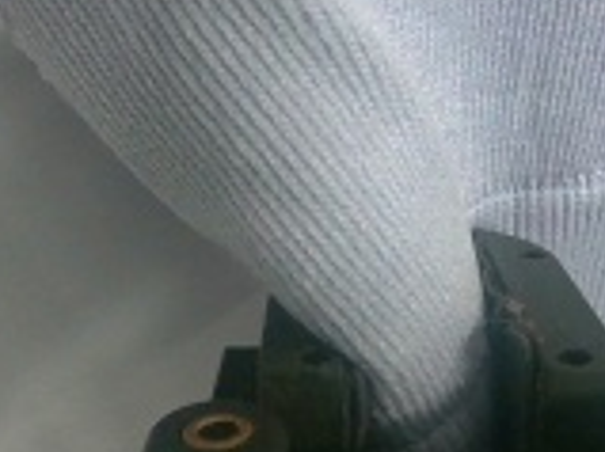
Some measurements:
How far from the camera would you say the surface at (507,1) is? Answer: 9.0 cm
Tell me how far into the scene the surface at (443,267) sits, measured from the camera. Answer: 8.6 cm
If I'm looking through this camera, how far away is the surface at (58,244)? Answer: 16.4 cm
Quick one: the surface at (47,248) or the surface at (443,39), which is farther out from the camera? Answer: the surface at (47,248)
